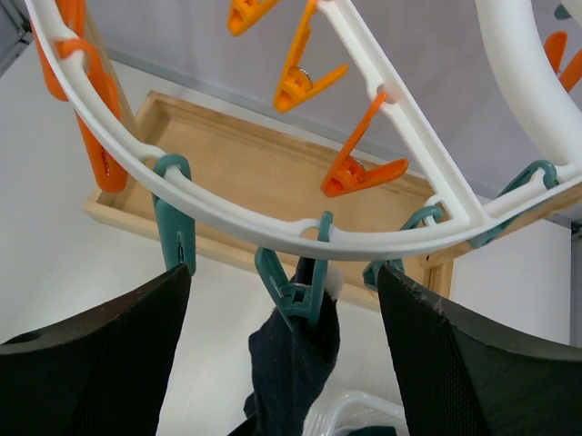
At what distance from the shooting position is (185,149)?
2.063 feet

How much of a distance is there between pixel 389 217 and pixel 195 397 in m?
0.423

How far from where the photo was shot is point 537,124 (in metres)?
0.175

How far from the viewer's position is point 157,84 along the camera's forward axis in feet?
2.221

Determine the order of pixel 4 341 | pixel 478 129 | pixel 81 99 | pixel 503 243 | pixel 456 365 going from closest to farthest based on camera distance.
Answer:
1. pixel 456 365
2. pixel 81 99
3. pixel 4 341
4. pixel 478 129
5. pixel 503 243

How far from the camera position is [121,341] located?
0.283ft

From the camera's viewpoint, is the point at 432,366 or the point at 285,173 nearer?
the point at 432,366

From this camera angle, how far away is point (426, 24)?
0.466 m

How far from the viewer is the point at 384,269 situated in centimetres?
13.9

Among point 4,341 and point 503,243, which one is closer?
point 4,341

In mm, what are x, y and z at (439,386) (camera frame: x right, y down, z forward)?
(37, 41, 88)

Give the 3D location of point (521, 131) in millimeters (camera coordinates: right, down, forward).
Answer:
(371, -145, 568)

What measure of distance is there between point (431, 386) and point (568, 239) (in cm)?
76.8

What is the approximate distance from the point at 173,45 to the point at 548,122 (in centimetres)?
64.6

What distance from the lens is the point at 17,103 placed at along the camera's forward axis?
621 millimetres

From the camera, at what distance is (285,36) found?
551mm

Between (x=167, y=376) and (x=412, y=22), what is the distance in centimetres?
51.2
